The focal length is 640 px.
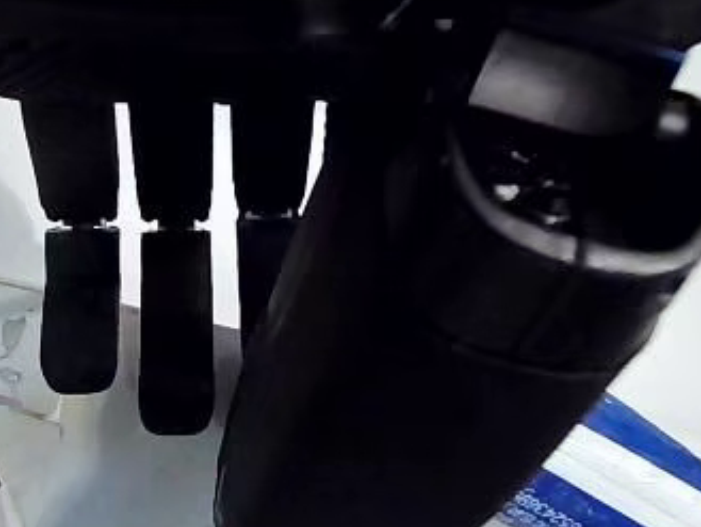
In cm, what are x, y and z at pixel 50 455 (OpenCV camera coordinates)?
(-7.1, 4.5, 14.4)

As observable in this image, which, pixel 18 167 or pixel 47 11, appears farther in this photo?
pixel 18 167

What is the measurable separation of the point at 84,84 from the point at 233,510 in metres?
0.055

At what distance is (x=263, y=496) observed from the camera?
0.069 m

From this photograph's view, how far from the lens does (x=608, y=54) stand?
0.159ft

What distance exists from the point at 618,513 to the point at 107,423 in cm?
11.2

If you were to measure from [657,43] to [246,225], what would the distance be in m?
0.099

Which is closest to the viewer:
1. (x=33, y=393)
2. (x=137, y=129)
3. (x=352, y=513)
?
(x=352, y=513)

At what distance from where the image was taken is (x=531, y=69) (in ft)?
0.159

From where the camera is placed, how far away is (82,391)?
5.16 inches

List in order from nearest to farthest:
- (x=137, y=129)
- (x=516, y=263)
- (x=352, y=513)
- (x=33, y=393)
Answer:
(x=516, y=263) < (x=352, y=513) < (x=137, y=129) < (x=33, y=393)

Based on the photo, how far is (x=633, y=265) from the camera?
0.044m

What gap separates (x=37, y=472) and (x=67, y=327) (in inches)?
1.53

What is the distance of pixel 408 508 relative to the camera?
0.208ft

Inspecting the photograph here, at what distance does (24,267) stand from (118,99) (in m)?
0.117

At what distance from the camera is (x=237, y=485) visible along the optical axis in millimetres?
73

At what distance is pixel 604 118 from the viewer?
4.9cm

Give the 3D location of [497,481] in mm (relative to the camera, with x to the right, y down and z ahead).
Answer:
(13, 20, 59)

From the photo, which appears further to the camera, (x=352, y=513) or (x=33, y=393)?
(x=33, y=393)

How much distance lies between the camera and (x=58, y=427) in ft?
0.486

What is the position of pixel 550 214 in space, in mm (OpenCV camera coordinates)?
(13, -3, 44)

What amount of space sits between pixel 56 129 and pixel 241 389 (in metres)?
0.076
